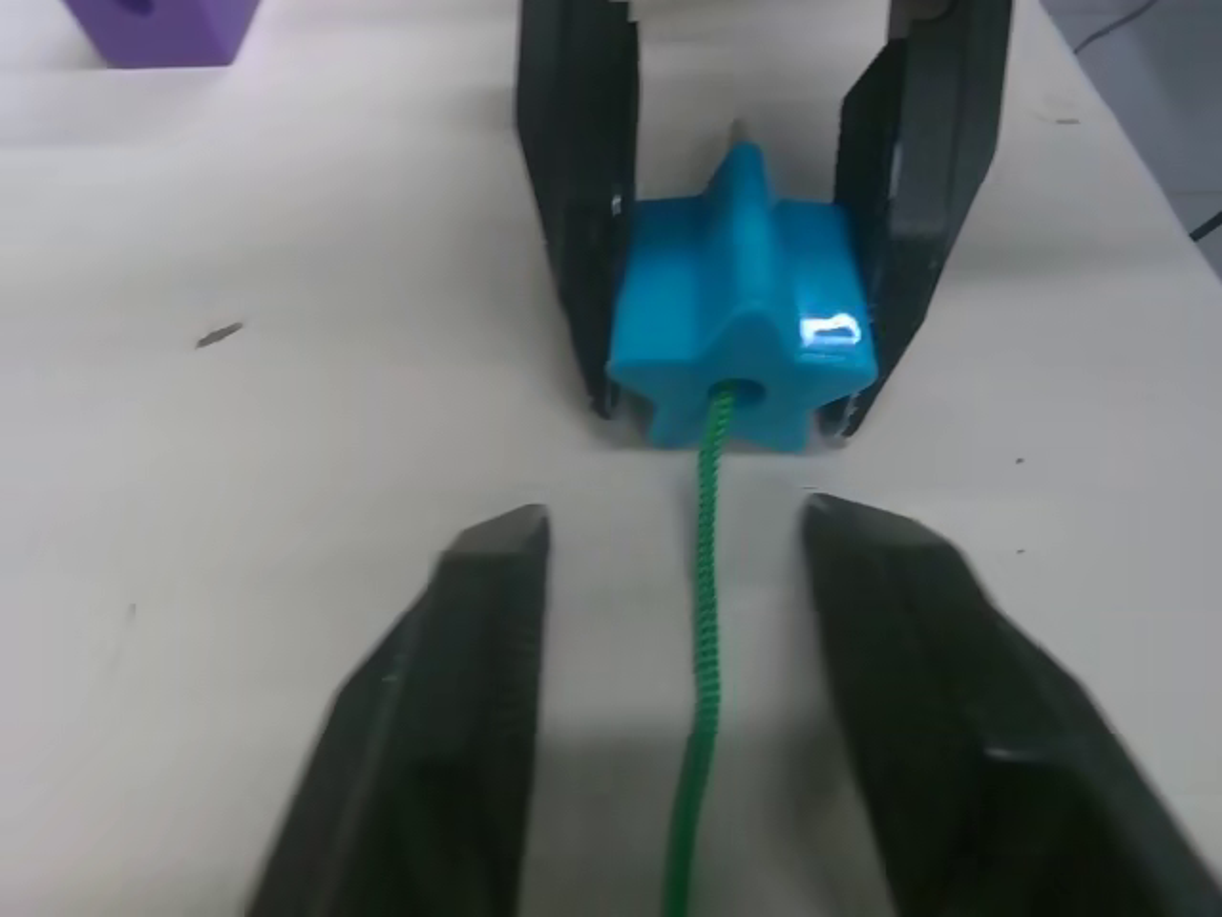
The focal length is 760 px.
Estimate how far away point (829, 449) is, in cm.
10.6
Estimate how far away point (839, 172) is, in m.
0.11
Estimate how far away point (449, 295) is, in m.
0.12
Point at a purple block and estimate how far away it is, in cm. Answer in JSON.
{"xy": [134, 33], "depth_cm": 15.6}
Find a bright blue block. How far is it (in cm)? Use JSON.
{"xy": [739, 291], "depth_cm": 8.3}
